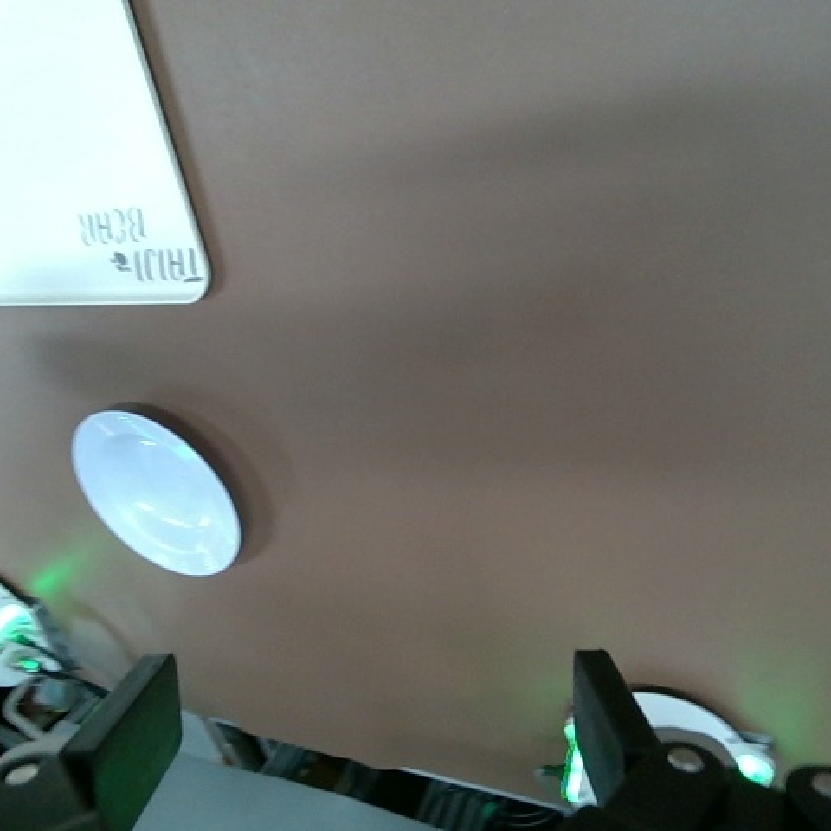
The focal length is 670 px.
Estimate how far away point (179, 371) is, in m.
0.67
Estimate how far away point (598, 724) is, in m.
0.13
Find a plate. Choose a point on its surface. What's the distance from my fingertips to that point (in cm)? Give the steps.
Where the fingertips would meet: pixel (378, 662), depth ≈ 16.4 cm
Plate: pixel (148, 483), depth ≈ 75.5 cm
Ahead = object depth − fingertip depth = 75.5 − 16.4 = 59.1 cm
Right of the fingertips ≈ -30.0 cm
Down from the fingertips ≈ 1.4 cm
Straight-line distance = √(ahead² + right² + down²) = √(59.1² + (-30.0)² + 1.4²) = 66.3 cm
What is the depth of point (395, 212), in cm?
49.1
